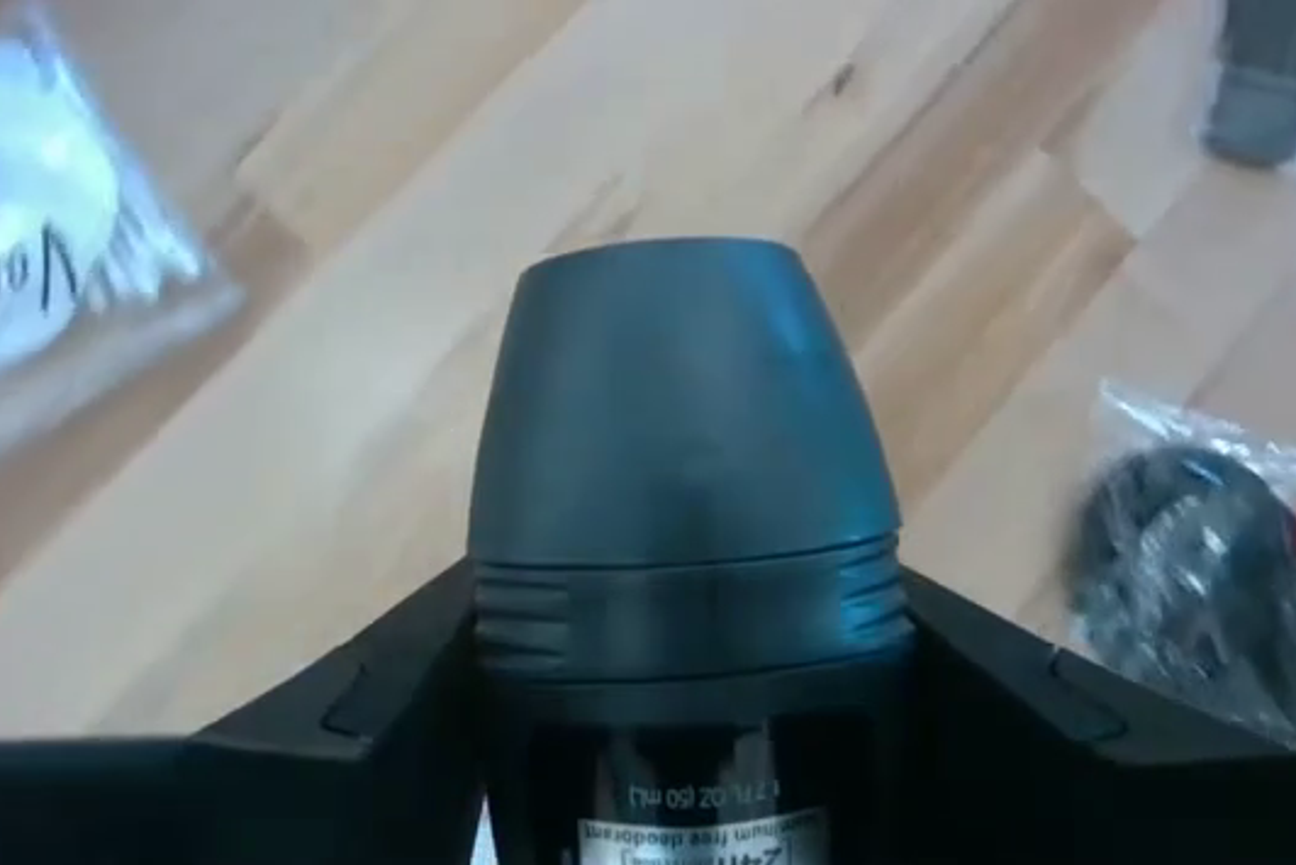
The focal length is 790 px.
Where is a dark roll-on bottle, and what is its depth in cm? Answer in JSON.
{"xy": [695, 622], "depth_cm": 7.3}
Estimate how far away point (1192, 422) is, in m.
0.242
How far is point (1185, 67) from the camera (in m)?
0.251
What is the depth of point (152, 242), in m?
0.215
